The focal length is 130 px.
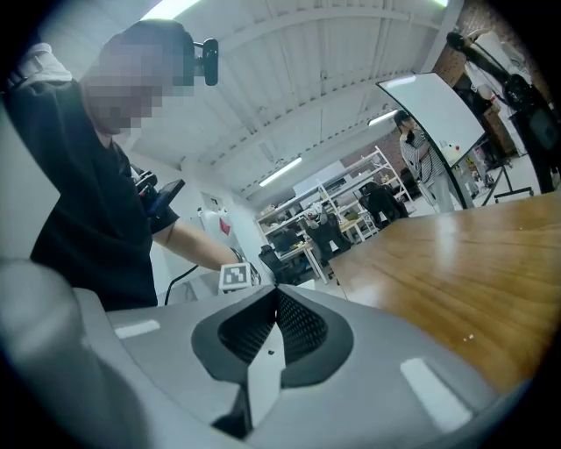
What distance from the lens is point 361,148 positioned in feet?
10.90

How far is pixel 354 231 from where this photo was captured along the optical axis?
298.7 centimetres

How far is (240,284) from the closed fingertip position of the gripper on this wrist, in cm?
17.3

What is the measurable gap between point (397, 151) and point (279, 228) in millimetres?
4536

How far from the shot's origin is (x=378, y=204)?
5.696 ft

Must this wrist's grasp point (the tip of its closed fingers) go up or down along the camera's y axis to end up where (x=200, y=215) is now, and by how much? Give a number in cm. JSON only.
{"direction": "up", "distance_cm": 10.5}

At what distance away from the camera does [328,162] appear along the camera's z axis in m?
3.42

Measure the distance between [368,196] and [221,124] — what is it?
2398mm

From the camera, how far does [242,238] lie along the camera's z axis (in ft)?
7.28

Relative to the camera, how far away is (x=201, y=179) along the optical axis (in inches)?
70.16

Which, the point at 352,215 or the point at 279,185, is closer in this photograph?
the point at 352,215

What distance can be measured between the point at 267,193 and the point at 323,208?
91.40 inches

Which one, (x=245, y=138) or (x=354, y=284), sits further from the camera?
(x=245, y=138)

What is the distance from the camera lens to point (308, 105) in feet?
5.92

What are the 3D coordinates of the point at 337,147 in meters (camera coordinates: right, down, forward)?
(1.621, -2.087, 3.296)

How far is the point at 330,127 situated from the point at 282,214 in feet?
8.40

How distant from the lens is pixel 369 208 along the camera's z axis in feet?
6.12

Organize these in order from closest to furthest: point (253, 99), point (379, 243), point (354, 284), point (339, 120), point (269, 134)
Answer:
point (354, 284), point (379, 243), point (253, 99), point (269, 134), point (339, 120)

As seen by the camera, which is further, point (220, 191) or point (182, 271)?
point (220, 191)

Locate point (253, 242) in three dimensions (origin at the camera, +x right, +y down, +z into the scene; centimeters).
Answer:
(-52.3, 40.3, 262.5)

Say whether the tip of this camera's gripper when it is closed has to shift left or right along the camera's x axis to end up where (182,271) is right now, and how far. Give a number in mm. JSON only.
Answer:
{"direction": "left", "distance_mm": 746}

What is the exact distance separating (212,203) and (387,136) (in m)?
5.28

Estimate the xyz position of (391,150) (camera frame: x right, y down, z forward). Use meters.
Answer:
(3.596, -2.323, 3.268)

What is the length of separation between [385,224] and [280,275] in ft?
6.09

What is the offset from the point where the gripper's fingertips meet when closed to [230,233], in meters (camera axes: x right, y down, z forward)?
(-0.447, 0.053, 1.090)

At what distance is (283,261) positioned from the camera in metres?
2.90

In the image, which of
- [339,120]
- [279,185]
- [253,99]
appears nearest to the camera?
[253,99]
